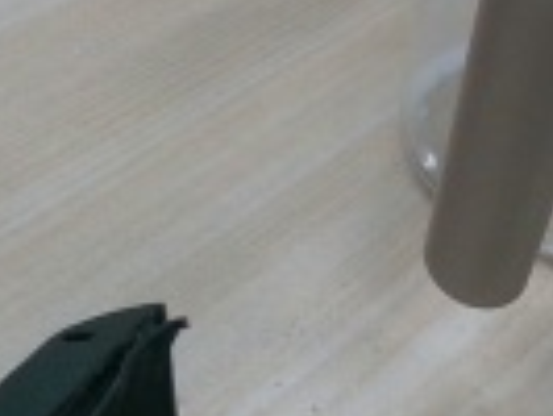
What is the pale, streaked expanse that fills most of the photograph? A surface with a wood-grain pattern.
Quick one: pixel (35, 235) nearer the lens than pixel (234, 76)? Reply YES or NO. YES
how far away is pixel (384, 122) from the camera in this shot
Answer in cm. 20.8
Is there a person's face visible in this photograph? No, there is not.
Between pixel (550, 334) and pixel (230, 114), which is nearer the lens? pixel (550, 334)
What's the depth of the point near (530, 81) in this frame (cm)? 11.4
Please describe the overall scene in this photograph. The photograph shows a light surface with a pale wood-grain pattern, viewed at close range. A grey-brown rod-like object with a rounded end enters from the upper right, in front of a clear, transparent item. A dark, angular object is partly visible in the lower left corner.
